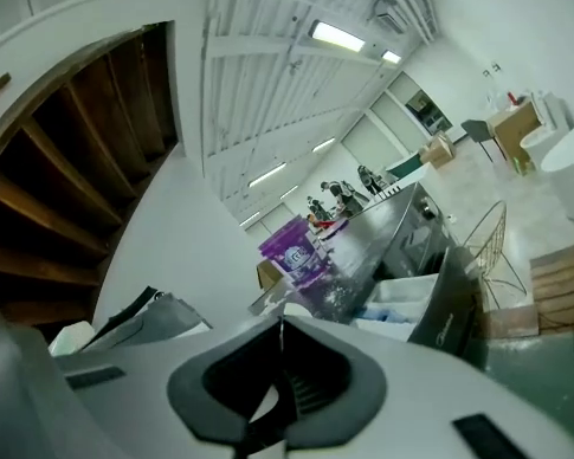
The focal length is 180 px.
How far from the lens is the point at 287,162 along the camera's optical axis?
4332 millimetres

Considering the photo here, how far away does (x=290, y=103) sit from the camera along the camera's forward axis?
261.5 cm

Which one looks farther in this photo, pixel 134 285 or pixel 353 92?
pixel 353 92

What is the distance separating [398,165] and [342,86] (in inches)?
103.93

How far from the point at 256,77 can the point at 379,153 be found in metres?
3.981

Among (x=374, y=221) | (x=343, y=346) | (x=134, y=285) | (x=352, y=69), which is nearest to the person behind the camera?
(x=343, y=346)

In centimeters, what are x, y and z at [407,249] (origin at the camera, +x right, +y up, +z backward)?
(25.5, -4.2, -33.9)

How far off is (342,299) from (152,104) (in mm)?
1687

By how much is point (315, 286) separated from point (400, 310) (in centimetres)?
21.2

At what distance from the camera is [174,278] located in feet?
4.326

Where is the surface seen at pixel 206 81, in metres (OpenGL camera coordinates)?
(-0.651, 1.222, -1.131)

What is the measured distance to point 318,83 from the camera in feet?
8.300

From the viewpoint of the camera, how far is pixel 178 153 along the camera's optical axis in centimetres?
167.9

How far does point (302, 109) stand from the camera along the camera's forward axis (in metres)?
3.014

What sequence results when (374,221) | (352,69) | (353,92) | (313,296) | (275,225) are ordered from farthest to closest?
(275,225), (353,92), (352,69), (374,221), (313,296)

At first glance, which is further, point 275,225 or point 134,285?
point 275,225

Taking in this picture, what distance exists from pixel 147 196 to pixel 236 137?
5.518ft

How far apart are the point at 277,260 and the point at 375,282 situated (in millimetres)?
250

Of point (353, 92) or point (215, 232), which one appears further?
point (353, 92)

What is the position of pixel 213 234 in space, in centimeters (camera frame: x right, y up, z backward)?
(-69.3, -5.1, -161.3)

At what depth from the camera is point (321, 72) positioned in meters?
2.295

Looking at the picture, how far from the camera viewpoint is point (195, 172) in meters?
1.724

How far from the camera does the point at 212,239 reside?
159.3cm
